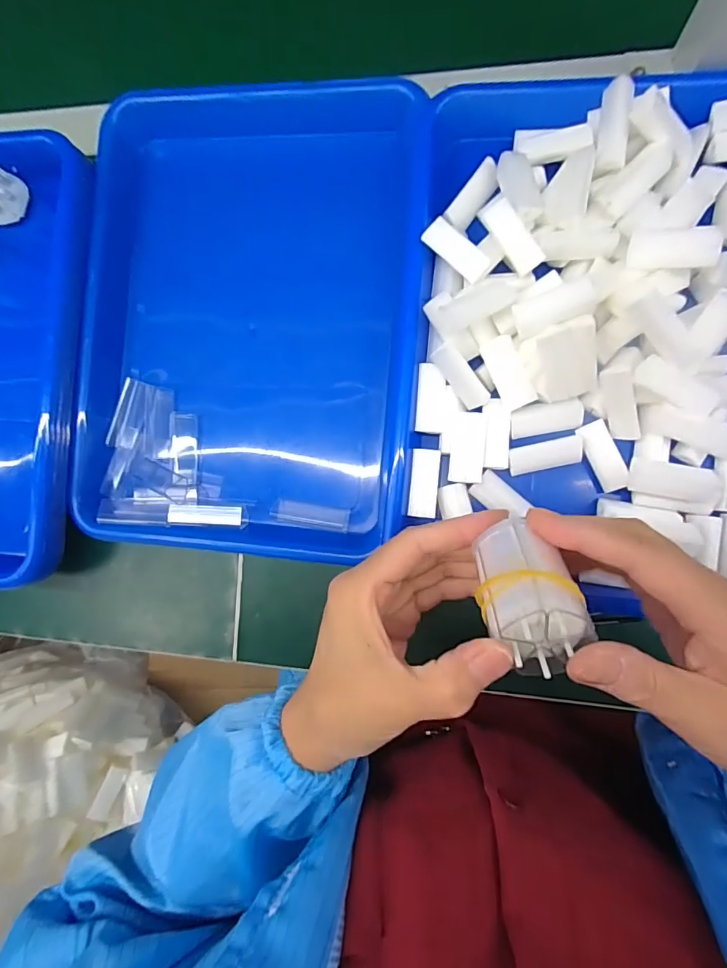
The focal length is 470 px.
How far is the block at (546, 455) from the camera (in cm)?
30.4
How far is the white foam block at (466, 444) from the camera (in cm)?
30.4
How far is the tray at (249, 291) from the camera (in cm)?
34.7
